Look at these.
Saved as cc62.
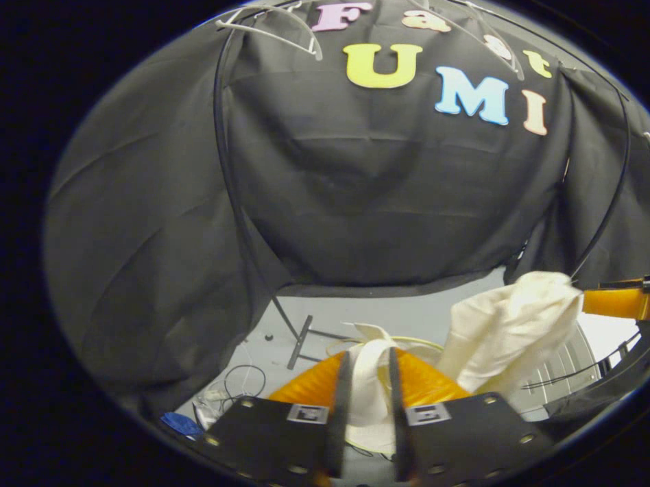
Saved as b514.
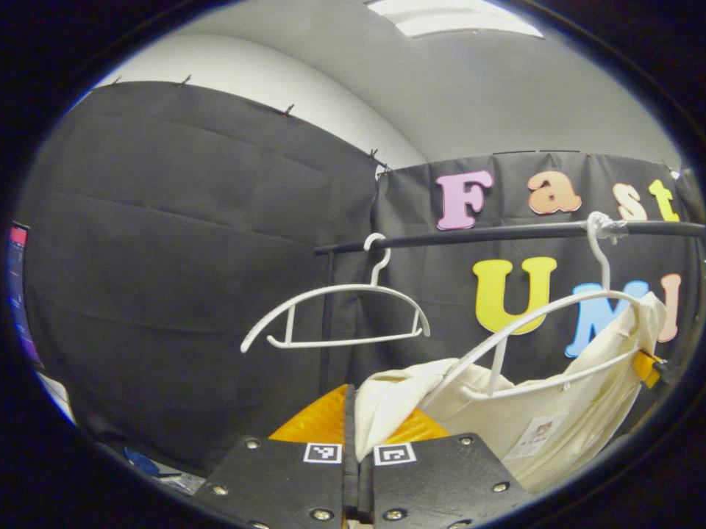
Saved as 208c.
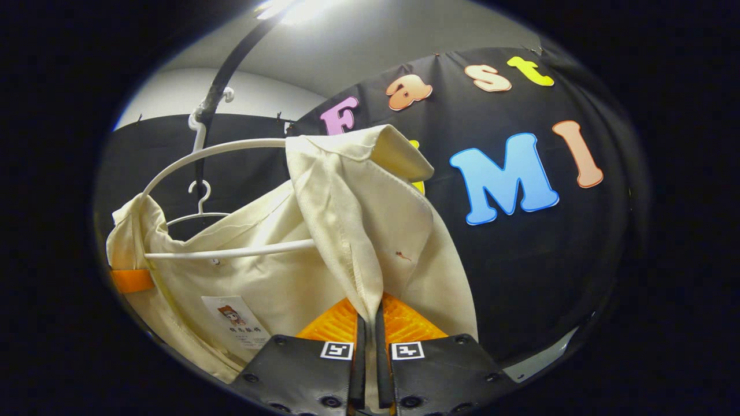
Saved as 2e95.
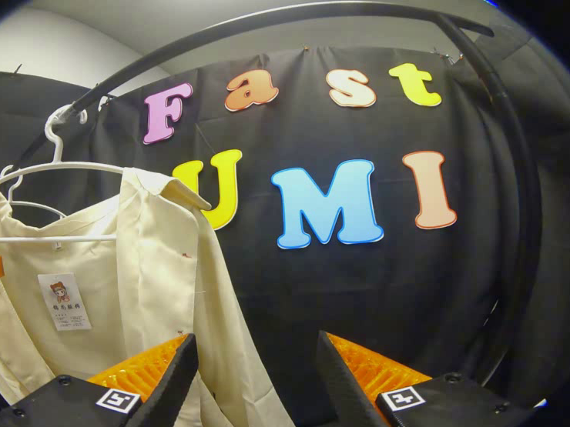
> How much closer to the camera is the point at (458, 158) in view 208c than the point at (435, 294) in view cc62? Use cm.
53.2
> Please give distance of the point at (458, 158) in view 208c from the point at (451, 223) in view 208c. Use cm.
25.7
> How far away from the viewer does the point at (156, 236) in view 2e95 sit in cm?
21.8
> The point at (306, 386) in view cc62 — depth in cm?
9.4
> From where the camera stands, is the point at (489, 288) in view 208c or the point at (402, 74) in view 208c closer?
point at (489, 288) in view 208c
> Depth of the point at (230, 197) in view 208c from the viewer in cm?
75.0
